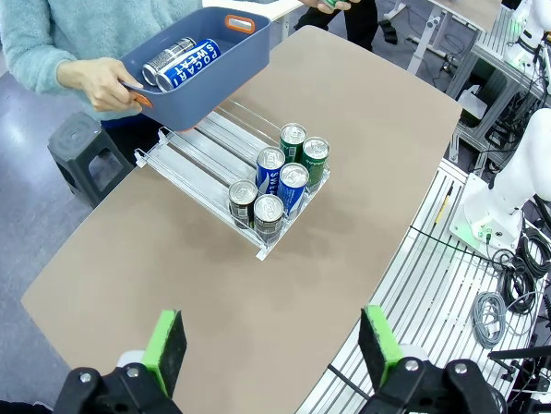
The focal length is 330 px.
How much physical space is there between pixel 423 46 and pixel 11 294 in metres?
2.664

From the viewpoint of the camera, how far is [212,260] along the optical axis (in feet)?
2.143

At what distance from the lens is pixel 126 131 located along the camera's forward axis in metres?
0.887

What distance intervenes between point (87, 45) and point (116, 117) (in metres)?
0.259

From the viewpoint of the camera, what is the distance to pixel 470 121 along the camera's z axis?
1837 mm

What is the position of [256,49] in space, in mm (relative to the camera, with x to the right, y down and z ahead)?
(-37, -304, 594)

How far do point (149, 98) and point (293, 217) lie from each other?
369 millimetres

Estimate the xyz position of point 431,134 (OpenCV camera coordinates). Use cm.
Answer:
(43.2, -20.2, 84.0)

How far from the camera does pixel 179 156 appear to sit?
752 mm

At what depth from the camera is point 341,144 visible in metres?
0.799

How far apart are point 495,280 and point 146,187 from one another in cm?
97.1

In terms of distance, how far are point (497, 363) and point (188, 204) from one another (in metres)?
0.896

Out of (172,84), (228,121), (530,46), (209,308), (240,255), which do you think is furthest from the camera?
(530,46)

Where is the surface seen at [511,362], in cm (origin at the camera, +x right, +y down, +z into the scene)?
(63.1, 41.1, 65.5)

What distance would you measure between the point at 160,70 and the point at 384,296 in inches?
27.76

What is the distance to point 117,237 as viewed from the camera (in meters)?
0.658

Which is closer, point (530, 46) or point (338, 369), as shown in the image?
point (338, 369)

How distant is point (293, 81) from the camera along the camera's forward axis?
0.889 meters

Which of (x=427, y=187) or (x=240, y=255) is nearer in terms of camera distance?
(x=240, y=255)

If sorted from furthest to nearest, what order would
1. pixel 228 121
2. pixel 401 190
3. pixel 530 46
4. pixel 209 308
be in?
1. pixel 530 46
2. pixel 228 121
3. pixel 401 190
4. pixel 209 308

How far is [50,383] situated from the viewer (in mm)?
1175

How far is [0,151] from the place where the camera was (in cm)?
175.0

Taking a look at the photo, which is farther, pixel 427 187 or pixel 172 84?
pixel 427 187
